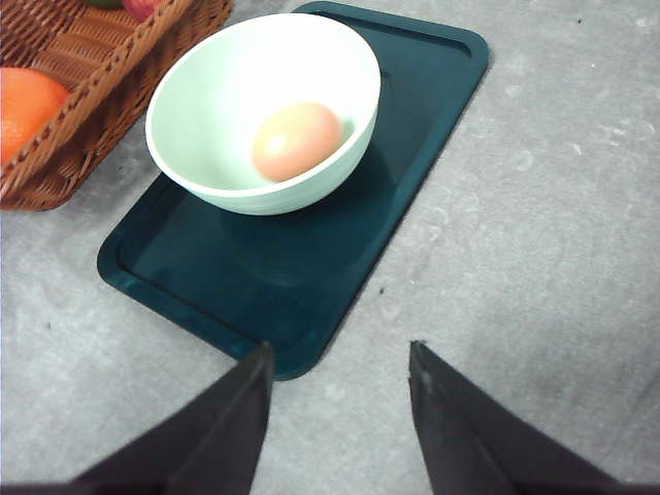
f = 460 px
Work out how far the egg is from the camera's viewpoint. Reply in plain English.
The egg sits about 26.2 cm away.
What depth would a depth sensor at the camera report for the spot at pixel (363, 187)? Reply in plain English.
I'd say 28.8 cm.
